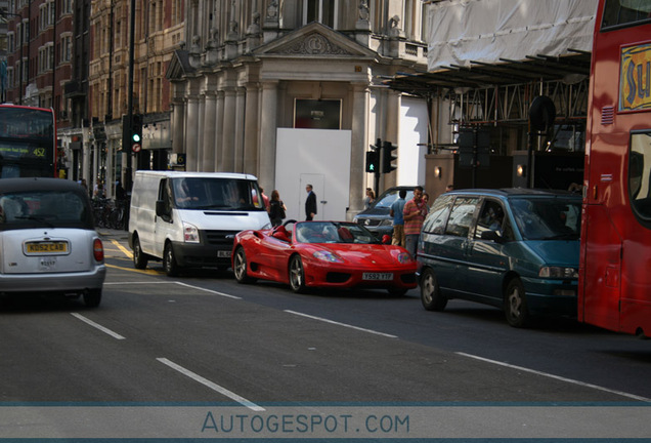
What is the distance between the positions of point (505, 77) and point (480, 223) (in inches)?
523

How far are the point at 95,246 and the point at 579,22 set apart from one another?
1432 centimetres

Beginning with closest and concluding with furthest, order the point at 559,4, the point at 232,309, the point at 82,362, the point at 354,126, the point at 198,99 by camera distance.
the point at 82,362 → the point at 232,309 → the point at 559,4 → the point at 354,126 → the point at 198,99

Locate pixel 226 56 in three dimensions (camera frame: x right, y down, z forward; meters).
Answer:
(-4.46, -7.42, 48.94)

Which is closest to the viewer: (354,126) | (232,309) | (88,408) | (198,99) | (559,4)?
(88,408)

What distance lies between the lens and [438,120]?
43.8m

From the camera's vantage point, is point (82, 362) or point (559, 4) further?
point (559, 4)

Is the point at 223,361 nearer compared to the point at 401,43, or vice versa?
the point at 223,361

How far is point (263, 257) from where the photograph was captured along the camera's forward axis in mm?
19891

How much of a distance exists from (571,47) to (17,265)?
49.6ft

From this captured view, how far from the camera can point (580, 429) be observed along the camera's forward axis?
7629 mm

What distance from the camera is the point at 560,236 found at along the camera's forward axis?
1411 centimetres

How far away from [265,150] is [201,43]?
11.4m

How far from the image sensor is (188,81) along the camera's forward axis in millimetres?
54156

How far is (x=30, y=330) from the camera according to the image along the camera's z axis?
503 inches

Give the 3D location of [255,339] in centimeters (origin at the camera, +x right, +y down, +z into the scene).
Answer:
(-79, 132, 1214)

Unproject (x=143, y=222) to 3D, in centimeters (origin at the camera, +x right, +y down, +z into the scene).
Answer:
(-401, 1, 2389)

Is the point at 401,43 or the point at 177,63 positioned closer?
the point at 401,43

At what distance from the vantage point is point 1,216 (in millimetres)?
14555

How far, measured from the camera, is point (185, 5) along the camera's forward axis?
183 ft

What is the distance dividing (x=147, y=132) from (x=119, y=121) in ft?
16.1

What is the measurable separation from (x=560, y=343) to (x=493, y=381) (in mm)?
3412

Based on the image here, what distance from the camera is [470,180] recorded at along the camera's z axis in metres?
29.5
